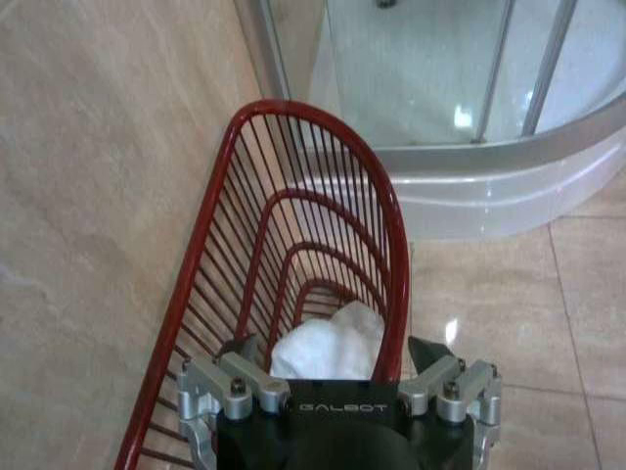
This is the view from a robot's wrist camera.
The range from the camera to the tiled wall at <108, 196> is 28.2 cm.
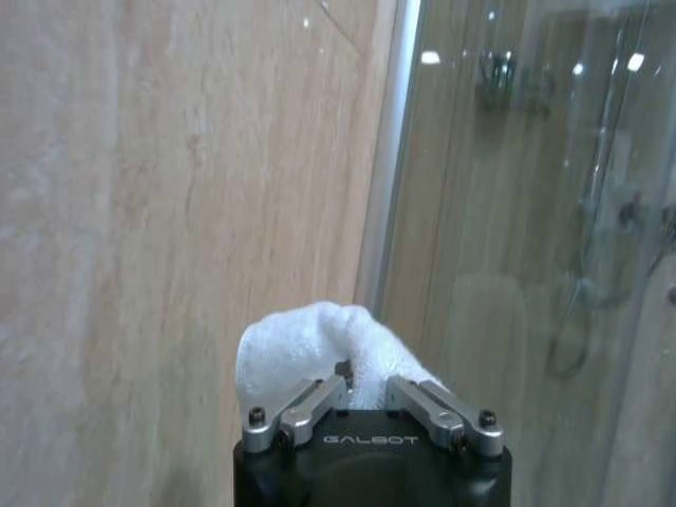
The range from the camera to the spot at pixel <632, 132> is 46.6 cm.
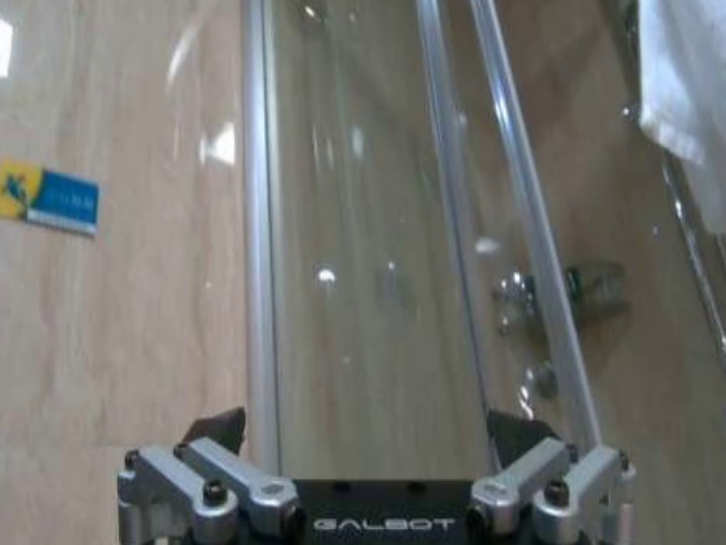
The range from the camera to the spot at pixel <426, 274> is 57.2 cm.
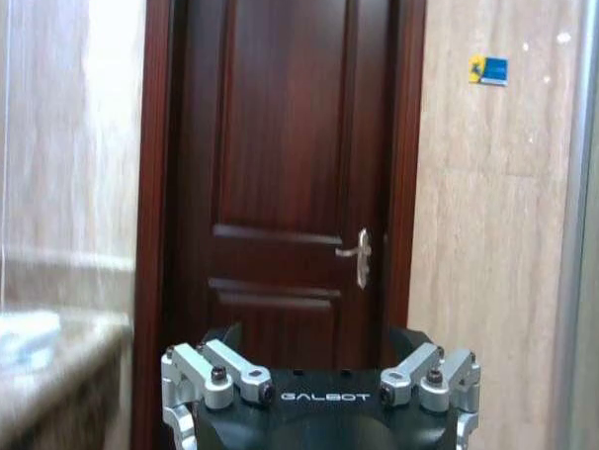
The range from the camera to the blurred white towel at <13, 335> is 64.2 cm.
